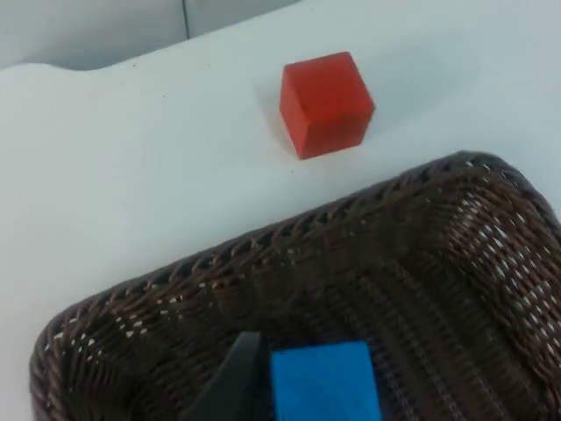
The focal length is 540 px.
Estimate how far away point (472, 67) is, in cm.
43.7
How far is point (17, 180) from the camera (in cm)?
37.2
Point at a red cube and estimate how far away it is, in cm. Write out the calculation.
Location: (326, 103)
Opposite edges: (314, 59), (338, 150)
Apparent size = sqrt((338 - 314)^2 + (150 - 59)^2) = 94 px
True size ≈ 6.6 cm
Distance = focal length * true size / apparent size = 540 * 6.6 / 94 = 37.9 cm
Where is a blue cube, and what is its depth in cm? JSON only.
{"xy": [324, 384], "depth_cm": 26.5}
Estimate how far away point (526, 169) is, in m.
0.400
